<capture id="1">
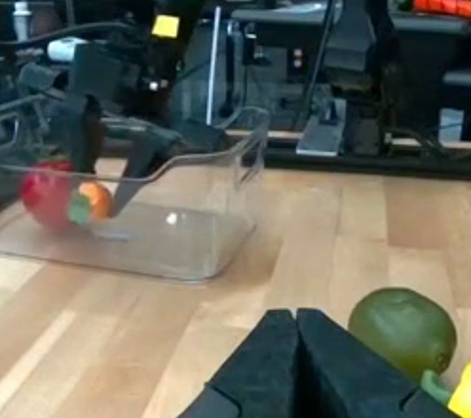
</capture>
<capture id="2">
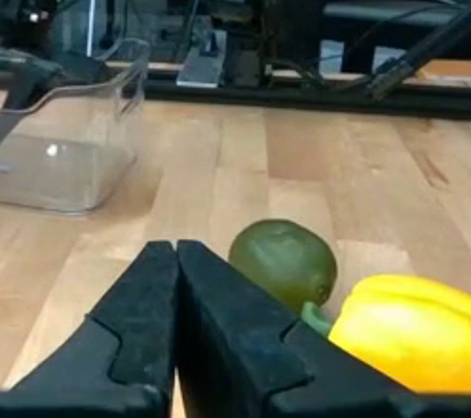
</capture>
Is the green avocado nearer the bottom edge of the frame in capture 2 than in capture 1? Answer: no
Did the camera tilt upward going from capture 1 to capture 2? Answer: no
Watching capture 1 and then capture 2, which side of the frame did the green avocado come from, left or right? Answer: right
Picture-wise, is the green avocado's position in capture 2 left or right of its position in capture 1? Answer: left
